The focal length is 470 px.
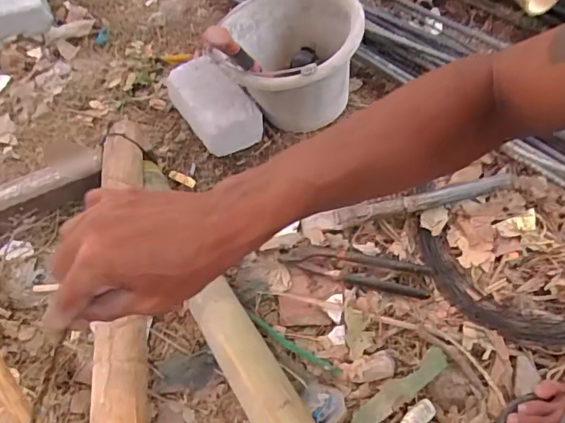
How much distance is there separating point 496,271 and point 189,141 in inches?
21.90

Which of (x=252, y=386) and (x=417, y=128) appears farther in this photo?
(x=252, y=386)

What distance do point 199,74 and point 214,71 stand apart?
0.103 ft

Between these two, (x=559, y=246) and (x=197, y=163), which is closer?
(x=559, y=246)

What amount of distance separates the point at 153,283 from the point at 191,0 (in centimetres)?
99.7

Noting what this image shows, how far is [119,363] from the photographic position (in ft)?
1.791

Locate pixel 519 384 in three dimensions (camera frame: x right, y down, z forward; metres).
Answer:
(0.286, 0.208, 0.559)

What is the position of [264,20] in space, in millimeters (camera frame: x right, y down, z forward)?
(-33, -355, 864)

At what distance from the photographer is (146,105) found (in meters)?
0.948

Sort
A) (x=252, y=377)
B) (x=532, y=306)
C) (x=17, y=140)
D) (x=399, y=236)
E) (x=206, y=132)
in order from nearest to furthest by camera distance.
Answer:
(x=252, y=377) → (x=532, y=306) → (x=399, y=236) → (x=206, y=132) → (x=17, y=140)

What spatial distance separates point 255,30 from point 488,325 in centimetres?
63.6

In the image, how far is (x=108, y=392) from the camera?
0.525 metres

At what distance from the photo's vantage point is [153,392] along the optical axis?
0.616 metres

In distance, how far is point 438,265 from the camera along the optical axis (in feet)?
2.208

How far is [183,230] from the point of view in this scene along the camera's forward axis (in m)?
0.323

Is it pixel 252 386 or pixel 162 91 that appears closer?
pixel 252 386

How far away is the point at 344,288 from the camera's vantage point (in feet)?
2.201

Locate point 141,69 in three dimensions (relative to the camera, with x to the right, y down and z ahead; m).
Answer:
(-0.294, -0.298, 0.988)

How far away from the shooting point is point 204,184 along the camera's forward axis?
0.803 metres

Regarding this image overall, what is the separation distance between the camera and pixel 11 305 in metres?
0.713

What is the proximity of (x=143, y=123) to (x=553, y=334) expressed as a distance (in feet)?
2.512

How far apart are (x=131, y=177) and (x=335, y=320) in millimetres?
366

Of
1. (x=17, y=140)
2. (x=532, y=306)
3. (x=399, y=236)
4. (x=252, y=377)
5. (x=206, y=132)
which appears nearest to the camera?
(x=252, y=377)
